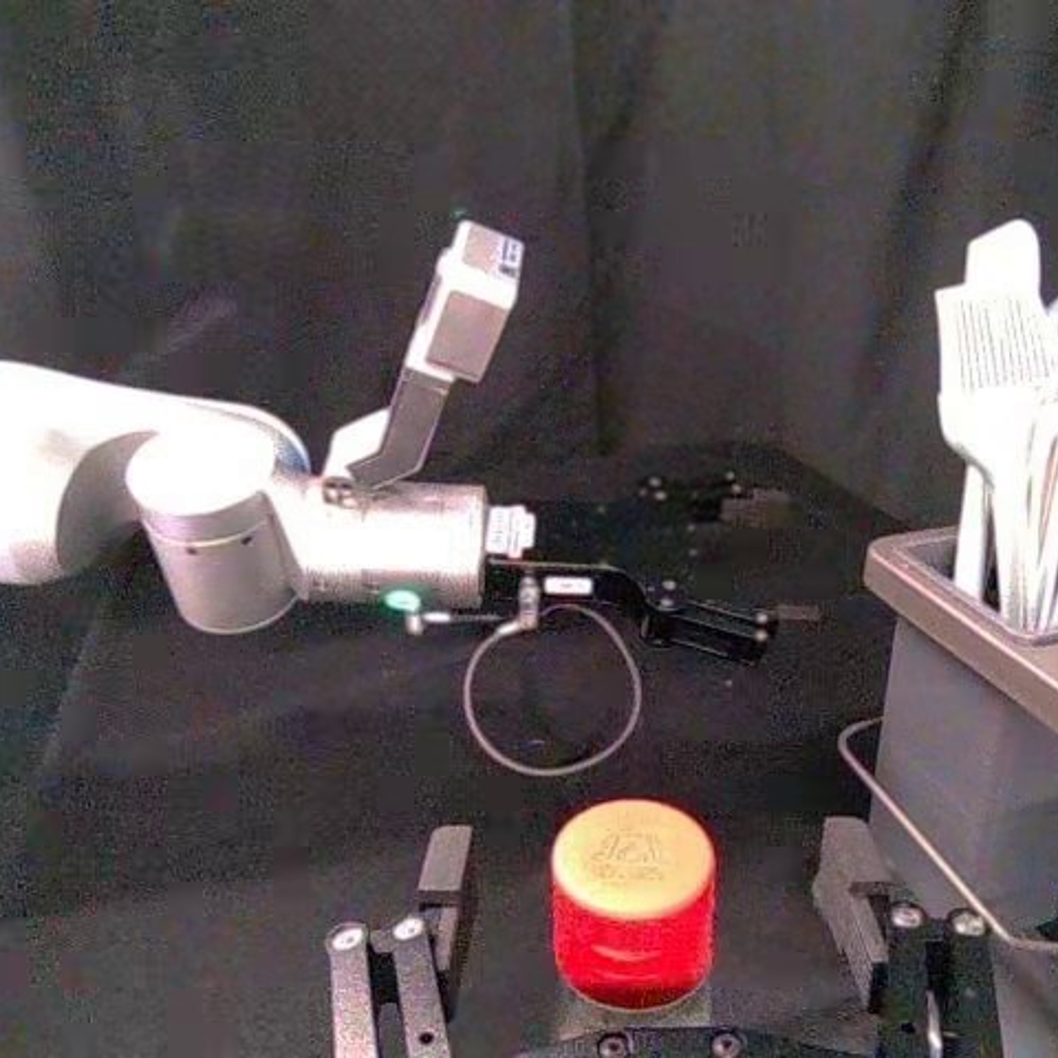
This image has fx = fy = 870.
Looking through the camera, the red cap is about 144 millimetres away.
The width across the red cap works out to 29 millimetres.
